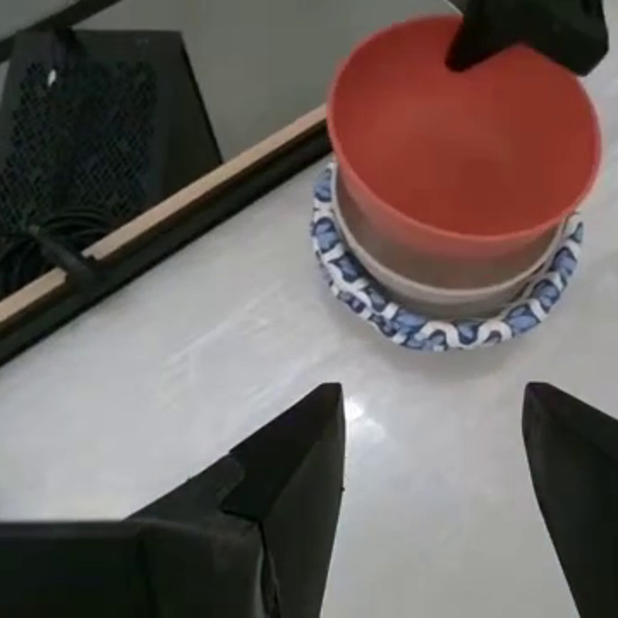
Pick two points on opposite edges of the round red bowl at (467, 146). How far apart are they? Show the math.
True span ≈ 15.1 cm
Edges: (331, 86), (583, 197)
Span in the image = √((583 − 331)² + (197 − 86)²) = 275 px
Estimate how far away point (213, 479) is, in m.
0.068
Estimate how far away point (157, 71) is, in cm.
76.6
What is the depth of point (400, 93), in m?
0.338
